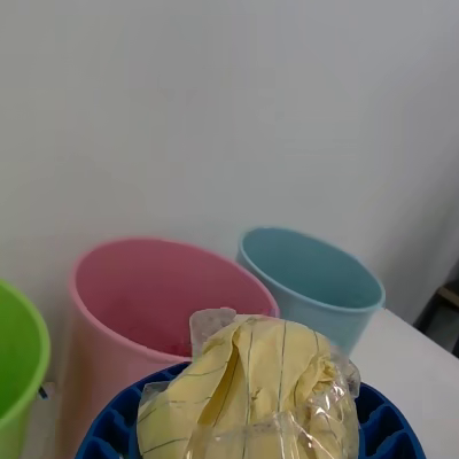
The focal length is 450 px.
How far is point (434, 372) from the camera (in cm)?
80.0
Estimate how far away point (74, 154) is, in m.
0.399
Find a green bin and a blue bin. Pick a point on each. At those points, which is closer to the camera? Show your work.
Green bin: at (5, 384), depth ~ 30.0 cm
Blue bin: at (314, 287), depth ~ 54.7 cm
Comparison: 30.0 < 54.7
Closer to the camera: green bin
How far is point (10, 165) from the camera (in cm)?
36.8
